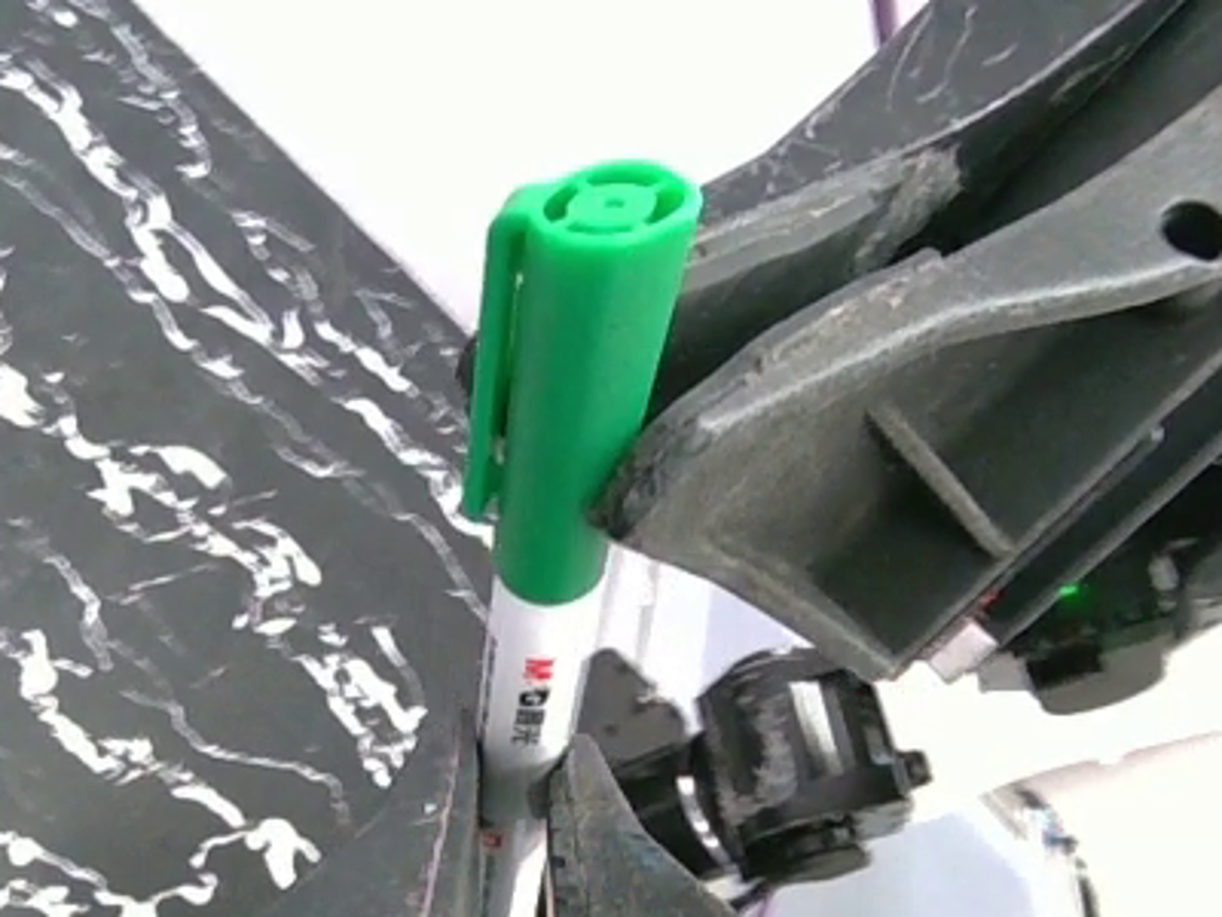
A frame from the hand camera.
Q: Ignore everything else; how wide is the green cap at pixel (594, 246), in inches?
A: 0.6in
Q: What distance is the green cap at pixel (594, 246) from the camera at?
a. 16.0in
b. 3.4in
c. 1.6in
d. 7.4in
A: b. 3.4in
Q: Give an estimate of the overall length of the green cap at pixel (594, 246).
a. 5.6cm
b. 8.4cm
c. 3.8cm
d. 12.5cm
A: c. 3.8cm
